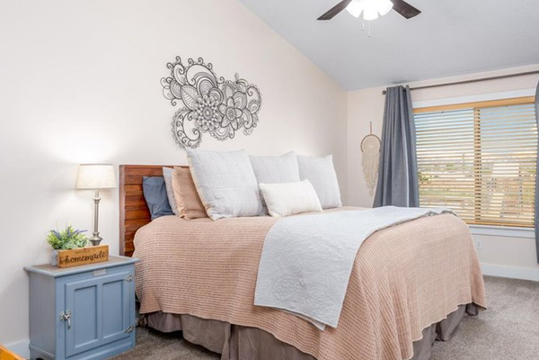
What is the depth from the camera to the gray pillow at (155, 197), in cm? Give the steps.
Opposite edges: (150, 176), (160, 217)
Physical size parallel to the image plane ≈ 31.2 cm
Apparent size = √((160 - 150)² + (217 - 176)²) = 42 px
Focal length ≈ 430 px
Distance = focal length × physical size / apparent size = 430 × 31.2 / 42 = 319.4 cm
